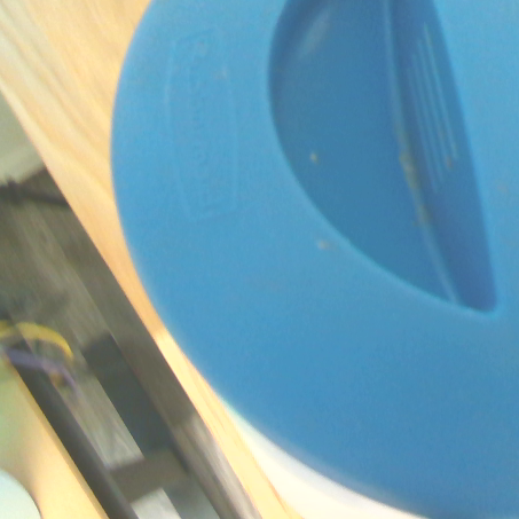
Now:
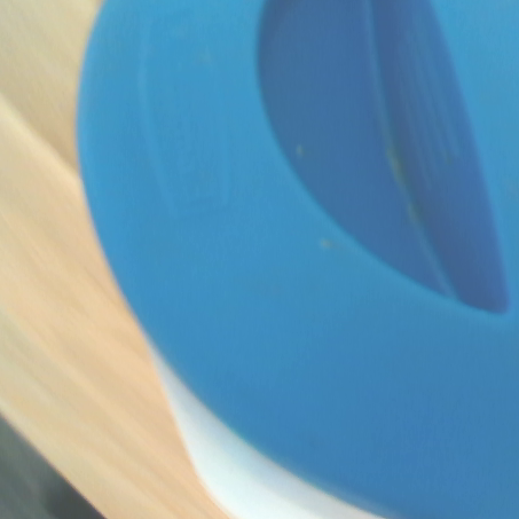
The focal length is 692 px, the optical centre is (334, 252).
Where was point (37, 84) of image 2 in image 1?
out of view
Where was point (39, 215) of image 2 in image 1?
out of view
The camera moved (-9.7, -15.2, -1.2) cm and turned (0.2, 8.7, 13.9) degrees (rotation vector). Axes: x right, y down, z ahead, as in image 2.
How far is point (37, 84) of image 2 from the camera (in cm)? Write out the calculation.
Match in image 1: out of view, so can't triangulate
Depth ≈ 53.4 cm
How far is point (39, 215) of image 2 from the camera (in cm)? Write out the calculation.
Match in image 1: out of view, so can't triangulate
Depth ≈ 51.9 cm
